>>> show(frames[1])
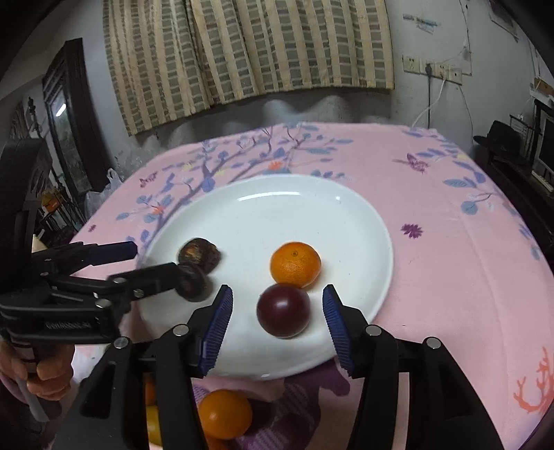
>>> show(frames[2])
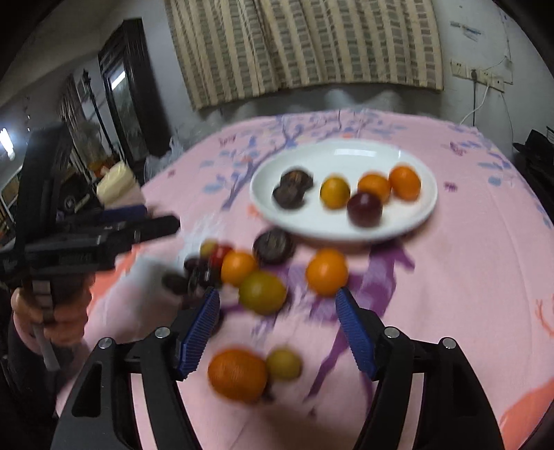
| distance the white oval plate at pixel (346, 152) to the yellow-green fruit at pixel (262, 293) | 30 cm |
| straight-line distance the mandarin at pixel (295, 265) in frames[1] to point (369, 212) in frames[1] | 10 cm |
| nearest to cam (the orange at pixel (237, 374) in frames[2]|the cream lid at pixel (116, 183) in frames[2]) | The orange |
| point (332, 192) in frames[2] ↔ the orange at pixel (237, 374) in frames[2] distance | 21 cm |
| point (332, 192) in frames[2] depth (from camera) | 24 cm |
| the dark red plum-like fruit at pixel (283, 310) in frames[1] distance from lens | 14 cm |
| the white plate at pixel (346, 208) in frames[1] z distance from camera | 23 cm |
